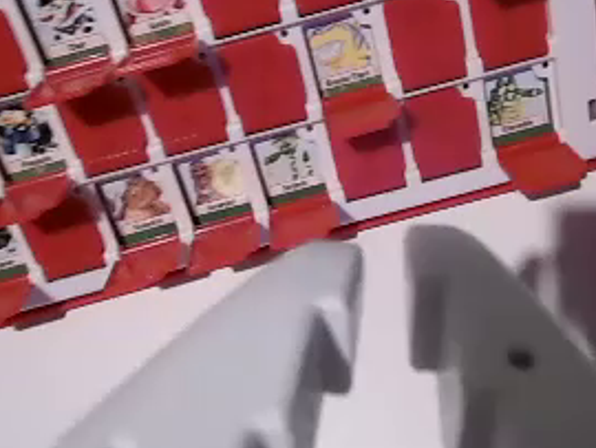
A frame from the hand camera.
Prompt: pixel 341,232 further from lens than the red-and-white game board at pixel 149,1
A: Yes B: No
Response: A: Yes

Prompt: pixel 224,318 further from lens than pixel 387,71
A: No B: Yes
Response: A: No

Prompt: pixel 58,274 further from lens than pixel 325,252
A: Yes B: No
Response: A: Yes

